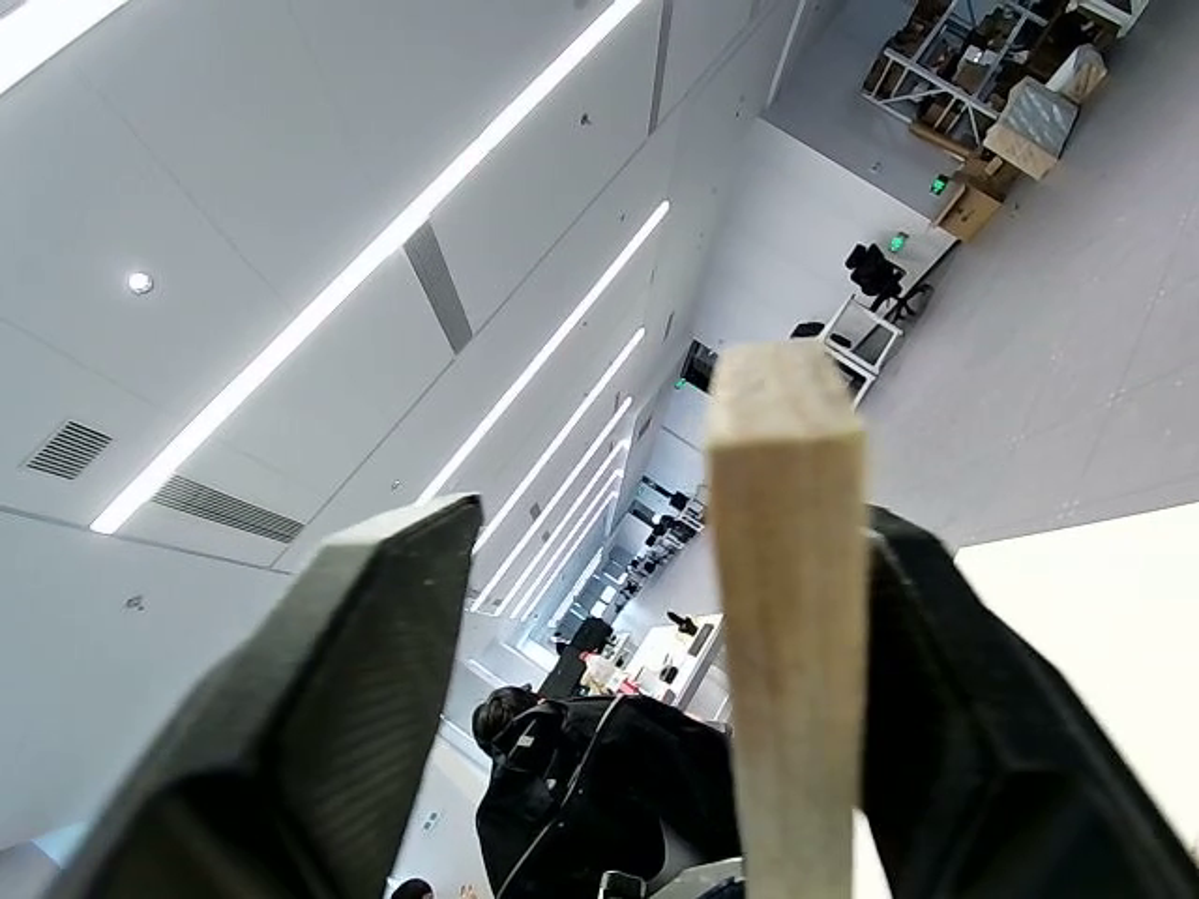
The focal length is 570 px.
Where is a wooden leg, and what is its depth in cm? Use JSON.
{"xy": [787, 618], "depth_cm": 6.3}
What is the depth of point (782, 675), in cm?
6.6
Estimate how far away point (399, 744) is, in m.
0.07
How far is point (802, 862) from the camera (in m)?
0.08
